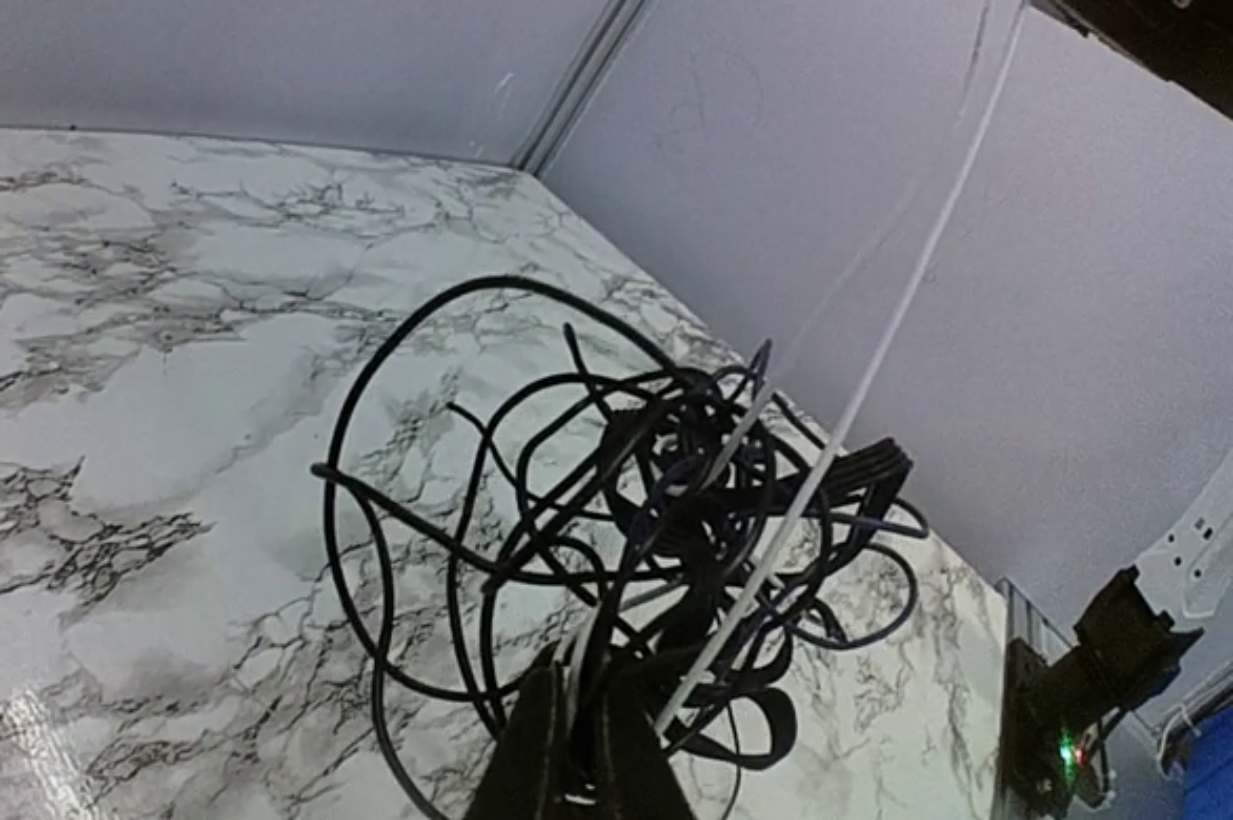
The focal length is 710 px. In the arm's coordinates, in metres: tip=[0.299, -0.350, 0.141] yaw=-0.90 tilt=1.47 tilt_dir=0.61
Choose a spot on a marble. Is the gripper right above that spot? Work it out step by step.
Marble: at (135, 320)
Going straight down, the gripper lands at: (579, 698)
Error right in the image ≈ -0.148 m
Error up in the image ≈ 0.197 m
Image right, in the arm's axes = (cos(yaw), sin(yaw)) = (cos(-0.90), sin(-0.90)) = (0.622, -0.783)
Image up, in the arm's axes = (-sin(yaw), cos(yaw)) = (0.783, 0.622)
Move = error right * image right + error up * image up = -0.148 * (0.622, -0.783) + 0.197 * (0.783, 0.622) = (0.062, 0.238) m
Goal = tip + move = (0.299, -0.350) + (0.062, 0.238) = (0.361, -0.112) m
Length of the move = sqrt(0.062^2 + 0.238^2) = 0.246 m
Lined up (within 0.02 m)? 0.246 >= 0.02, so no
